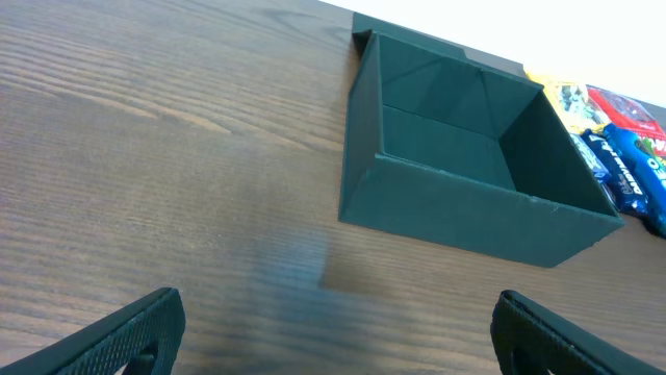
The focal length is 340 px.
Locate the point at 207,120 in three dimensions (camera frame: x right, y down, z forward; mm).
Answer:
(-115, -61, 302)

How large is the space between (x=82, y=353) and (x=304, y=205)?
0.215m

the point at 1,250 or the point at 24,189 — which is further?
the point at 24,189

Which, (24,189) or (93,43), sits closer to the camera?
(24,189)

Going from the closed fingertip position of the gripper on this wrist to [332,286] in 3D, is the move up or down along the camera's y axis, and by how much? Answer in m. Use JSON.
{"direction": "down", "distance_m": 0.035}

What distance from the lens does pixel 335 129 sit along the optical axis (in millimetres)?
345

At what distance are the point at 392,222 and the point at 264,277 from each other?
10.7cm

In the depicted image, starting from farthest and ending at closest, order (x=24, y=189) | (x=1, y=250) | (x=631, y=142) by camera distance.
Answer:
(x=631, y=142), (x=24, y=189), (x=1, y=250)

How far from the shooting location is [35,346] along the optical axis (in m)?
0.169

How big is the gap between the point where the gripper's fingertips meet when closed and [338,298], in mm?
143

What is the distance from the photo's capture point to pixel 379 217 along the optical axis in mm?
264

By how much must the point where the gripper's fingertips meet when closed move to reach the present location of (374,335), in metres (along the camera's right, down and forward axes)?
(0.026, 0.064, 0.128)

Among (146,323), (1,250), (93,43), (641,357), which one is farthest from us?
(93,43)

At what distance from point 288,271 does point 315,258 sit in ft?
0.074

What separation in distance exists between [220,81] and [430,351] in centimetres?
30.5

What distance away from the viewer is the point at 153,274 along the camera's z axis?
0.207m

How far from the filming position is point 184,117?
297 millimetres

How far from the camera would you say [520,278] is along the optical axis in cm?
29.1

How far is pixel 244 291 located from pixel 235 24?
34.4cm

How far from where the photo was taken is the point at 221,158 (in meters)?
0.279

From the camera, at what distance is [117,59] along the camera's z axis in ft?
1.042

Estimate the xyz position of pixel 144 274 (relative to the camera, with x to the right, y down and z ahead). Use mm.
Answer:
(-117, 53, 205)

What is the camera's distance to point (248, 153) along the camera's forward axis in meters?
0.291

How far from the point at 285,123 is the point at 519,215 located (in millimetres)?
218

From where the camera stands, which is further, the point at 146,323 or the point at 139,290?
the point at 139,290

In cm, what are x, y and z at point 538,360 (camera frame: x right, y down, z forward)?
(4.6, 3.9, 7.6)

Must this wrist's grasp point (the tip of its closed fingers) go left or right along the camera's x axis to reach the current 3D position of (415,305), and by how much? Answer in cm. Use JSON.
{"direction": "right", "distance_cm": 5.9}
